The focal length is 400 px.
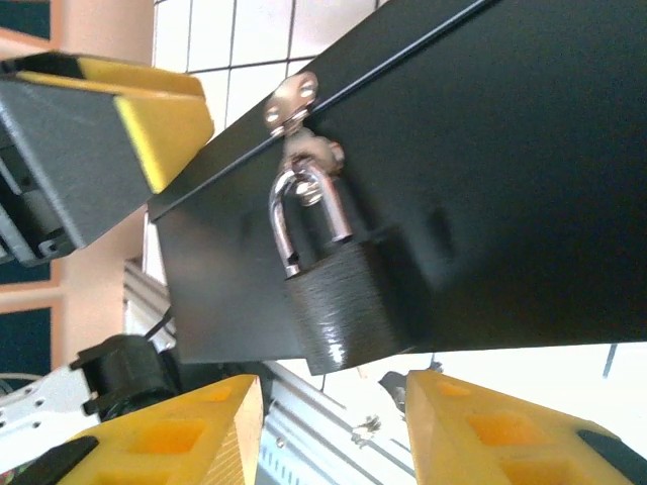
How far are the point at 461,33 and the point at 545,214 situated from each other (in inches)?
1.62

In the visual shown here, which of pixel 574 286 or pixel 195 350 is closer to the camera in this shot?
pixel 574 286

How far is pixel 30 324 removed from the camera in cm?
61.2

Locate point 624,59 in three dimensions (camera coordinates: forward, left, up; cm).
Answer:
(6.7, -5.1, 3.2)

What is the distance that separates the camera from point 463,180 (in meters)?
0.09

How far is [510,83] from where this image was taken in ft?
0.26

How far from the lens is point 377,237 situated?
10.4cm

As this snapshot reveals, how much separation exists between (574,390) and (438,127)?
215 millimetres

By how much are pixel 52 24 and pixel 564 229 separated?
70.0cm

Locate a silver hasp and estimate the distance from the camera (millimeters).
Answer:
(291, 101), 115 millimeters

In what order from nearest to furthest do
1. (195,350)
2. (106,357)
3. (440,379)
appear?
(440,379) → (195,350) → (106,357)

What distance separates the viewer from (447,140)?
0.289 ft

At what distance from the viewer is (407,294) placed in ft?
0.33

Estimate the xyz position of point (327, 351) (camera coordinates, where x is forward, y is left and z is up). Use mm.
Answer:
(97, -1, -25)

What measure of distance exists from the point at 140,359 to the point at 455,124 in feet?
1.31

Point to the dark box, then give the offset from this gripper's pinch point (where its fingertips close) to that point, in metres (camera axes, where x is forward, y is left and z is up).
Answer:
(506, 183), offset (-0.012, -0.035, 0.047)

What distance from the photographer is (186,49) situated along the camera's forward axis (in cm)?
51.3

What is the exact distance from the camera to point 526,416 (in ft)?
0.22

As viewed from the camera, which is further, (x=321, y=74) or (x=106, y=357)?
(x=106, y=357)
